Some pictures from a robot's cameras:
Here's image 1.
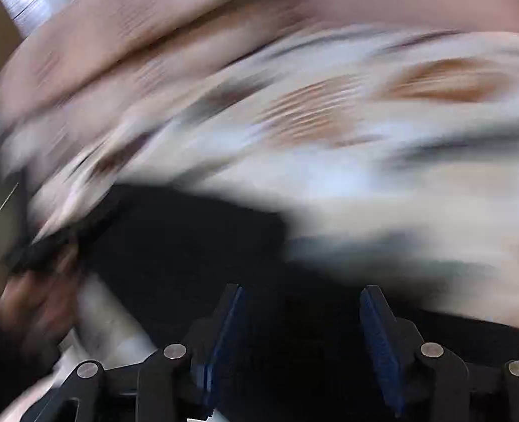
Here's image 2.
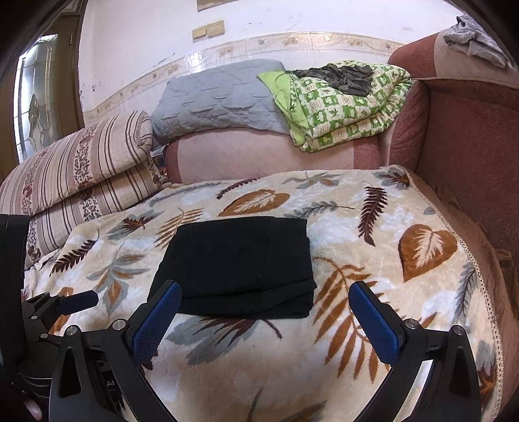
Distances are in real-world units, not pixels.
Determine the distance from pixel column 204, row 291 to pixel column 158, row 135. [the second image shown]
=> 71.6 cm or so.
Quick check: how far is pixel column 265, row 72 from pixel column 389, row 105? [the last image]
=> About 45.5 cm apart.
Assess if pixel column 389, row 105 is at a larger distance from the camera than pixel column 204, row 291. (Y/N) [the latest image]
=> Y
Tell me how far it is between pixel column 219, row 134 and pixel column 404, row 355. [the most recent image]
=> Roughly 72.2 cm.
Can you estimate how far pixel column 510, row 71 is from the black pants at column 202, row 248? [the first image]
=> About 39.5 cm, straight-line.
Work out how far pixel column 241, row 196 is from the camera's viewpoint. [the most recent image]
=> Around 50.6 cm.
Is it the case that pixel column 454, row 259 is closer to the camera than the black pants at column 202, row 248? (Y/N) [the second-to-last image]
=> Y
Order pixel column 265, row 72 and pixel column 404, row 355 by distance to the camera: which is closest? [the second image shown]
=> Pixel column 404, row 355.
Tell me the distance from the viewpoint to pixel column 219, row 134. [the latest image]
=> That's 64.0 cm.
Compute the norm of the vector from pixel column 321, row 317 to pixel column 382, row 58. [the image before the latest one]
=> ~35.4 cm
